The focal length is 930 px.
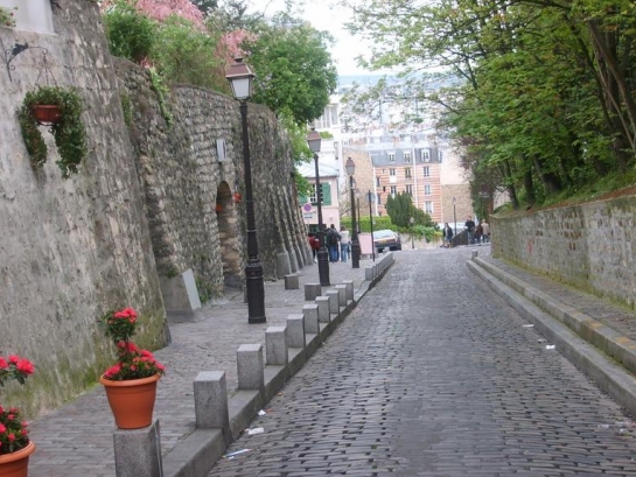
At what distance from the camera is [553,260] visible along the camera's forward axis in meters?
20.4

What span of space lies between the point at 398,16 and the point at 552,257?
6.88 meters

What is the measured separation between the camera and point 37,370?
8629 millimetres

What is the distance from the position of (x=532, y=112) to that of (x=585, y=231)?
5130mm

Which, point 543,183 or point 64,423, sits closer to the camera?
point 64,423

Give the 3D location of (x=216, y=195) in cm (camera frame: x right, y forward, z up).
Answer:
(-252, 2313, 107)

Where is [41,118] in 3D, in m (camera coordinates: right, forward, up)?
(-2.86, 9.58, 1.24)

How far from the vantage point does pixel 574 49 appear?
18298mm

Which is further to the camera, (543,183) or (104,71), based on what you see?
(543,183)

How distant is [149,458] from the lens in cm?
548

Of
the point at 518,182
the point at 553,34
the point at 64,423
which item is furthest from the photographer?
the point at 518,182

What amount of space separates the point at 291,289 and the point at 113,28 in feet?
27.8

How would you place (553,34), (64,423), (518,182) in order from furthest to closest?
1. (518,182)
2. (553,34)
3. (64,423)

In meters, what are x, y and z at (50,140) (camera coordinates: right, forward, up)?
(-2.98, 10.31, 1.09)

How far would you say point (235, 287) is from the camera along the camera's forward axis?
23866 mm

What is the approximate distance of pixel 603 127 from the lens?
20.0 metres

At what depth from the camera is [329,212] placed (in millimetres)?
74414

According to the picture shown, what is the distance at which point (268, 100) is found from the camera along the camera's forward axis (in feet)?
124

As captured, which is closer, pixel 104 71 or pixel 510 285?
pixel 104 71

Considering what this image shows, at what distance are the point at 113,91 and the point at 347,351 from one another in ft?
16.0

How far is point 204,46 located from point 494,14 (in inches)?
359

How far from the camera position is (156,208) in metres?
16.5

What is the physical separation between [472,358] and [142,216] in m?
5.17
